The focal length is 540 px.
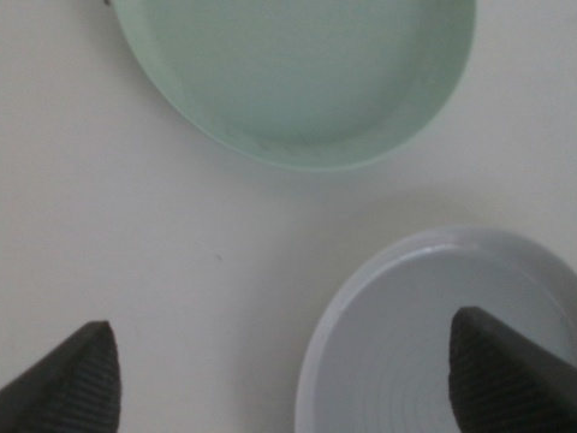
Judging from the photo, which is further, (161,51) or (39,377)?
(161,51)

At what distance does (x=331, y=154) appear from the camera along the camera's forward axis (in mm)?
284

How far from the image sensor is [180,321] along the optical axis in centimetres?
26.1

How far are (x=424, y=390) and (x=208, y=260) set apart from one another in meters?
0.131

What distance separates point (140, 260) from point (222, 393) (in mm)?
75

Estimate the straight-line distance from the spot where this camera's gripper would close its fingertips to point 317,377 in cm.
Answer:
15.9

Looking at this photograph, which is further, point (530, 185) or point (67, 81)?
point (530, 185)

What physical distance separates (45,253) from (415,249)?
18.4 centimetres

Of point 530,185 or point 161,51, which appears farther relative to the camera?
point 530,185

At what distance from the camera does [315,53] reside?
299 millimetres

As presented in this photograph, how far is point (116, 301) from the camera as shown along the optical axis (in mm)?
254

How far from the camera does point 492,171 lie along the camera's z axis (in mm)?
332

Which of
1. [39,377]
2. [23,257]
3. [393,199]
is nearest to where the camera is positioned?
[39,377]

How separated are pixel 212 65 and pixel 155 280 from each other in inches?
4.49

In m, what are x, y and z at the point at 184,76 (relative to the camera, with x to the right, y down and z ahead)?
(-0.053, -0.071, 0.274)

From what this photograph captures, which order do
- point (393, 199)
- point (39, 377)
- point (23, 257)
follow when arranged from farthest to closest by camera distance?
1. point (393, 199)
2. point (23, 257)
3. point (39, 377)

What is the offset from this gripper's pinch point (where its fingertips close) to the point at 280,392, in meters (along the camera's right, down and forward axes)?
(-0.004, 0.055, 0.149)

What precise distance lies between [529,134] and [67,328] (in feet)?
0.937

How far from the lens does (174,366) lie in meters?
0.257

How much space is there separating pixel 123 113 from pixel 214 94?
0.047 metres

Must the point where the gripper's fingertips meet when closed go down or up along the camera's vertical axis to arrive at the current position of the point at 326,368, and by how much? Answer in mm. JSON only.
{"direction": "down", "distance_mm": 45}

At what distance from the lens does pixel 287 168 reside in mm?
275

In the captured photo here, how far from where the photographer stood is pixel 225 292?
27.0 centimetres

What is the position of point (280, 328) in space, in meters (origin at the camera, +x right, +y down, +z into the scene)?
(-0.004, 0.056, 0.273)

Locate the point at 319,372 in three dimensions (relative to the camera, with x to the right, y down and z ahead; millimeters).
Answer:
(15, 77, 271)

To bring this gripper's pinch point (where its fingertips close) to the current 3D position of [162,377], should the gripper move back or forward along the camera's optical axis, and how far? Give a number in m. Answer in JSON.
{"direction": "forward", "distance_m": 0.136}

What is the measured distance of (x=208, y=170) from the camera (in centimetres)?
27.8
